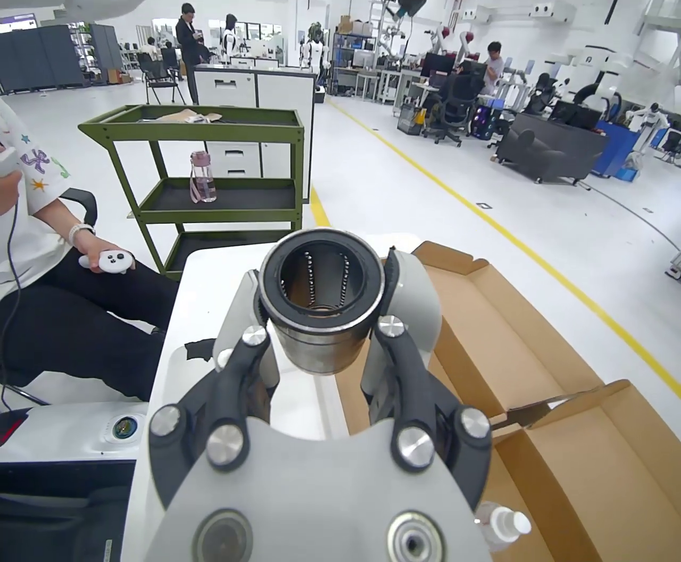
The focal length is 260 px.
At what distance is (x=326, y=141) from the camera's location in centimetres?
322.1

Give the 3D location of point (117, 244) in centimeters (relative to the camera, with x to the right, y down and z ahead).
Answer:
(-127.1, -15.3, 148.4)

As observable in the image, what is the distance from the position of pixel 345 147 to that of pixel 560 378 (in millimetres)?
3211

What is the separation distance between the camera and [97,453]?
0.478 m

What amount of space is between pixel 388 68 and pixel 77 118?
5217mm

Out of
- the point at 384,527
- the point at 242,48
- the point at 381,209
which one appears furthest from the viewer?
the point at 242,48

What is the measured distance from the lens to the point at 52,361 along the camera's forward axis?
0.508 metres

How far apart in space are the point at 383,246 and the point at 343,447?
0.611 m

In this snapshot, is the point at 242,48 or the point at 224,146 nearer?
the point at 224,146

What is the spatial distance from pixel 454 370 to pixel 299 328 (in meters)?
0.384

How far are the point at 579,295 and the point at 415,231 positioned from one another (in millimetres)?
1088

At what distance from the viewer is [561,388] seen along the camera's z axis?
1.316 feet

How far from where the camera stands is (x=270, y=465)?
54 mm

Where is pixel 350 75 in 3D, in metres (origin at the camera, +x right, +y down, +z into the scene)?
(0.418, -4.116, 5.259)

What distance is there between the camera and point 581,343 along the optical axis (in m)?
1.199

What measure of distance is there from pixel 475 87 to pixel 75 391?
4.905 meters

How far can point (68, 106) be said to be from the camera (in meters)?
3.505

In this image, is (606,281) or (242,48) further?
(242,48)

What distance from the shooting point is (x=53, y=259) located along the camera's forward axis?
56.3 cm

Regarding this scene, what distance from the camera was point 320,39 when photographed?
486.0 centimetres

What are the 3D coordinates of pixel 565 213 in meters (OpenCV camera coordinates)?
(2.282, -0.548, 2.319)

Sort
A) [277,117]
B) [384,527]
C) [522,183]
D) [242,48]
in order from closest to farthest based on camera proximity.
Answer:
[384,527], [277,117], [522,183], [242,48]

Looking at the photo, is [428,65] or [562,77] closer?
[562,77]
